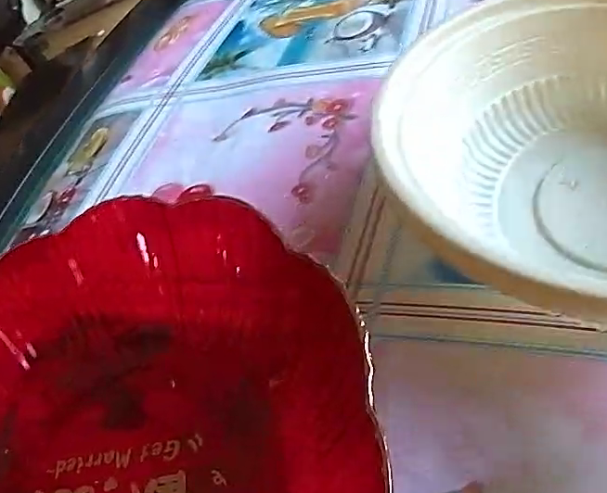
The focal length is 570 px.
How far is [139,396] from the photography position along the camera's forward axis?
0.624 ft

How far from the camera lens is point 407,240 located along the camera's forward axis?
0.639 ft

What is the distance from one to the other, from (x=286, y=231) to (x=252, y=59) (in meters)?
0.153

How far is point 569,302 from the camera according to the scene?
0.109 meters

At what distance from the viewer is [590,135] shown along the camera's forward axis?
0.196 m

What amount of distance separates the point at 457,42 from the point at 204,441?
0.161 meters

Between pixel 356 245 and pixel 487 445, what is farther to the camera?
pixel 356 245

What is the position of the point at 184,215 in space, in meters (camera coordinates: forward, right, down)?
(0.193, -0.040, -0.011)

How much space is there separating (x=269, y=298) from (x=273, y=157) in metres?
0.091

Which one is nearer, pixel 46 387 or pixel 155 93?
pixel 46 387

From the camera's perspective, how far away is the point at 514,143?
20.4 centimetres

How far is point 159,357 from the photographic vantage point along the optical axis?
0.648 ft

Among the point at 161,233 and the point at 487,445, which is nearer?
the point at 487,445

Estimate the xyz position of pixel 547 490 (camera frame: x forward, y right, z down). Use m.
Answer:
(0.125, 0.063, 0.058)

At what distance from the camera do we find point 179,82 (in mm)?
342

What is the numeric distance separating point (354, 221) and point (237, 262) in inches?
1.88

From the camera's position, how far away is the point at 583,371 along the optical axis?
0.467ft

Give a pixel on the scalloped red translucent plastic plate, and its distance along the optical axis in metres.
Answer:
(131, 447), 0.176 metres
